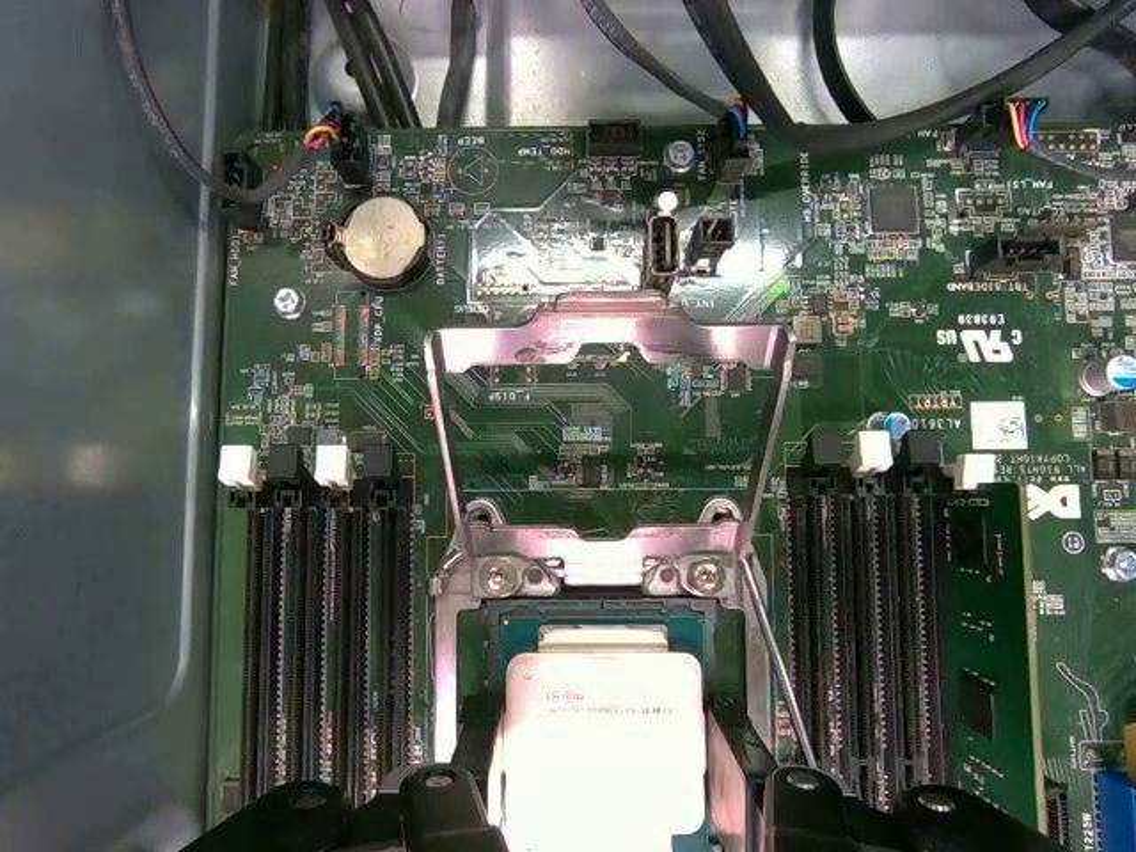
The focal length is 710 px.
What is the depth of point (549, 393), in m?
0.17
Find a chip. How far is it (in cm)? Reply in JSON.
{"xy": [893, 205], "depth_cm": 17.0}
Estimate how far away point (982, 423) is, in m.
0.17
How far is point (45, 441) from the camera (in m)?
0.12
